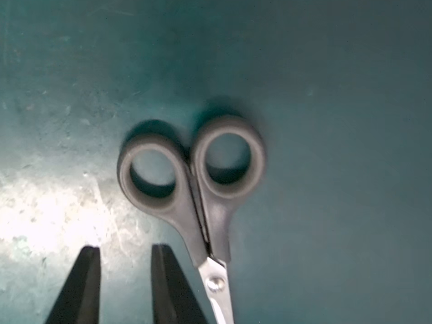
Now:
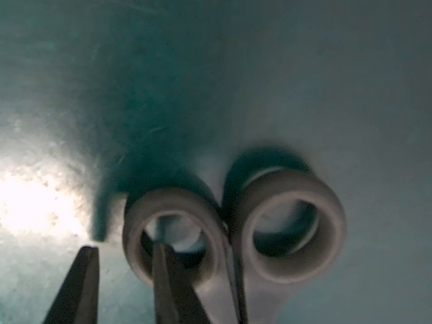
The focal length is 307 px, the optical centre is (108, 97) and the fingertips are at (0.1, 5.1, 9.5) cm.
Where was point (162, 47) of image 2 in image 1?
[137, 37]
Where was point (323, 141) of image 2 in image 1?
[251, 95]
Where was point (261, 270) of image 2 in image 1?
[214, 190]
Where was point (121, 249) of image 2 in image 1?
[117, 182]
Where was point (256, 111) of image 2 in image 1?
[206, 78]
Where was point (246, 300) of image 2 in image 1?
[206, 217]
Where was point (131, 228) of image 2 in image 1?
[121, 159]
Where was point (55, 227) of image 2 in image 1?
[72, 168]
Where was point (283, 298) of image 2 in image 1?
[230, 211]
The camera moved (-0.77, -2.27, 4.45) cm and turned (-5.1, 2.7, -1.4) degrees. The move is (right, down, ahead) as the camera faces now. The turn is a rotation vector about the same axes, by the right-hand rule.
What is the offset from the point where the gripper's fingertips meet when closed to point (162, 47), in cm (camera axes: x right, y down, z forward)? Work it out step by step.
In image 1: (137, 37)
Lens distortion: small, but non-square pixels can throw off triangulation
Depth: about 8.4 cm
Right of the camera = (x - centre x) * depth / focal length = (162 - 108) * 8.4 / 307 = 1.5 cm
Down from the camera = (y - centre y) * depth / focal length = (47 - 97) * 8.4 / 307 = -1.4 cm
From the fingertips = (right, down, depth) - fingertips = (1.5, -1.4, 8.4) - (0.1, 5.1, 9.5) = (1.4, -6.5, -1.1) cm
Is that point where the fingertips would close? no
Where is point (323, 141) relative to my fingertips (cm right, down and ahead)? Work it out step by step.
In image 1: (251, 95)
Lens distortion: small
Corrected for the turn = (251, 95) rotated by (5.1, -2.7, 1.4) degrees = (235, 71)
Disparity in x = 235 - 323 = -88 px
Pixels from centre = 235 - 108 = 127 px
Depth = (focal length * move right - pixels from centre * move ahead) / disparity = (307 * (-0.77) - 127 * 4.45) / (-88) = (-236.39 - 565.15) / (-88) = -801.54 / (-88) = 9.1 cm
Right of the camera = (x - centre x) * depth / focal length = (323 - 108) * 9.1 / 307 = 6.4 cm
Down from the camera = (y - centre y) * depth / focal length = (141 - 97) * 9.1 / 307 = 1.3 cm
From the fingertips = (right, down, depth) - fingertips = (6.4, 1.3, 9.1) - (0.1, 5.1, 9.5) = (6.3, -3.8, -0.4) cm
Is that point where the fingertips would close? no
